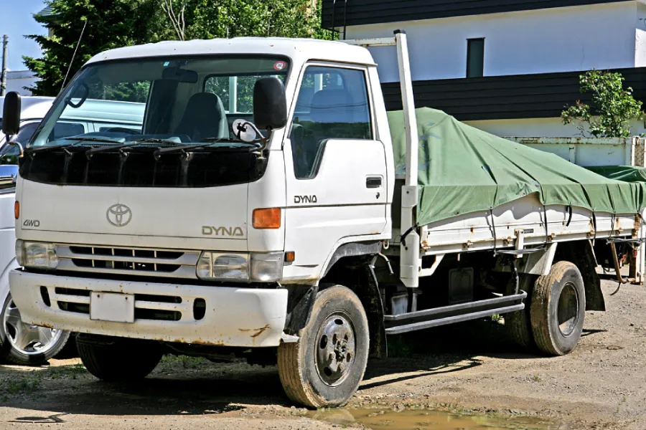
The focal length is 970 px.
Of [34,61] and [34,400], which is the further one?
[34,61]

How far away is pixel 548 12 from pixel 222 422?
2096 cm

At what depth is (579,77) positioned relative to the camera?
23109 millimetres

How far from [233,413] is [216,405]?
0.36 m

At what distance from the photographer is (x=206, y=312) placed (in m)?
6.43

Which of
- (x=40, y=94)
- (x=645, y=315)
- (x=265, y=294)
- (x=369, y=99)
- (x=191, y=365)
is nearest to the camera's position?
(x=265, y=294)

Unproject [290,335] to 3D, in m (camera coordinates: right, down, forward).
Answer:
(-0.22, 0.83, 6.69)

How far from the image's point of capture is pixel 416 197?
787 cm

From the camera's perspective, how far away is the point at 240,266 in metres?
6.41

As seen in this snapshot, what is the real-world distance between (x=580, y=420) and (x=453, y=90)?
19192mm

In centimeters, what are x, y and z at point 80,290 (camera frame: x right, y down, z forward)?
(-170, 53, 683)

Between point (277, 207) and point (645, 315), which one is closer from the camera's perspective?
point (277, 207)

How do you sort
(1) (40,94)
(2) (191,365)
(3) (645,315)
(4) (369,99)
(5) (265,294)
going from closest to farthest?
(5) (265,294) → (4) (369,99) → (2) (191,365) → (3) (645,315) → (1) (40,94)

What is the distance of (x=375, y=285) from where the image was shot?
7664mm

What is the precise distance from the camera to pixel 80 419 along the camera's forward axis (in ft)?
21.3

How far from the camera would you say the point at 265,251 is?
20.9ft

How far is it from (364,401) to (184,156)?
2.49 m

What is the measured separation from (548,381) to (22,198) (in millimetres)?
4776

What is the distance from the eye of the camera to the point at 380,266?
8.15 m

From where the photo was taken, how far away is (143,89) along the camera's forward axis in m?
7.46

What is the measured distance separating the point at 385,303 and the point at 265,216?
6.59 feet

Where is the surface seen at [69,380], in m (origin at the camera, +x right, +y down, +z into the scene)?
(-2.15, 1.40, 8.24)

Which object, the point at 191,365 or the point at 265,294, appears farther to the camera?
the point at 191,365
